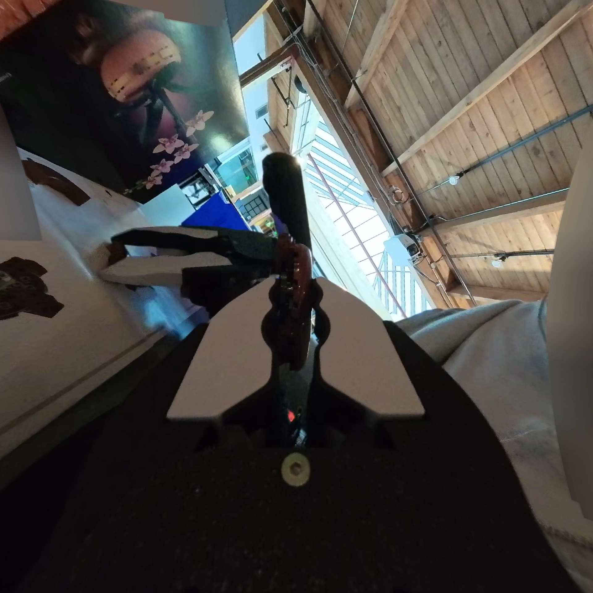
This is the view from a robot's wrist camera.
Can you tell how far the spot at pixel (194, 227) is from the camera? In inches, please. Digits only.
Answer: 10.1
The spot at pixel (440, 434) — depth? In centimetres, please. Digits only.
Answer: 5.9
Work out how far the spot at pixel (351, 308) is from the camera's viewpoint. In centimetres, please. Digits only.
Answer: 10.1
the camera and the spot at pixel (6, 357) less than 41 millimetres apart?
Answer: no
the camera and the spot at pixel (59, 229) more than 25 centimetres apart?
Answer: no
